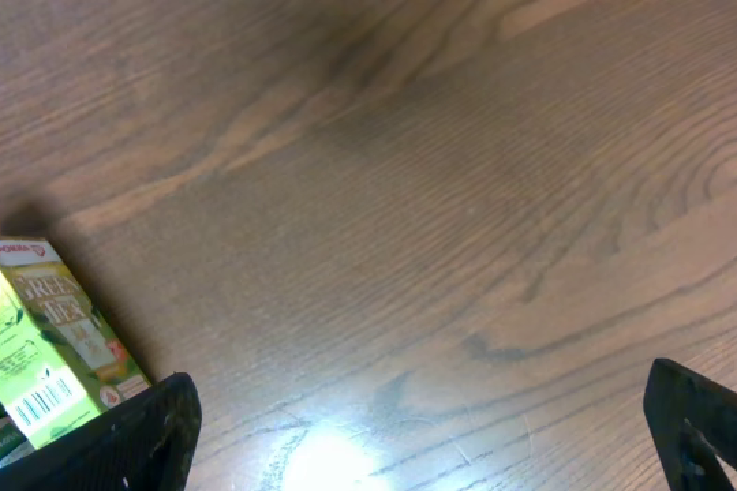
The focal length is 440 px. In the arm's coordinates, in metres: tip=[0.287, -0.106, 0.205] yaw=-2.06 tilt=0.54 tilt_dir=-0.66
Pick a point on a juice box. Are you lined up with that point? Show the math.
Juice box: pixel (59, 370)
Where the gripper would land: (382, 324)
Offset right in the image ≈ -0.175 m
Offset up in the image ≈ -0.020 m
Image right, in the arm's axes = (cos(yaw), sin(yaw)) = (cos(-2.06), sin(-2.06)) = (-0.470, -0.883)
Image up, in the arm's axes = (-sin(yaw), cos(yaw)) = (0.883, -0.470)
Move = offset right · image right + offset up · image up = -0.175 · (-0.470, -0.883) + (-0.020) · (0.883, -0.470) = (0.065, 0.164) m
New position = tip + move = (0.287, -0.106) + (0.065, 0.164) = (0.352, 0.058) m
Distance to move = √(0.065² + 0.164²) = 0.176 m
Lined up (within 0.02 m)? 0.176 ≥ 0.02, so no
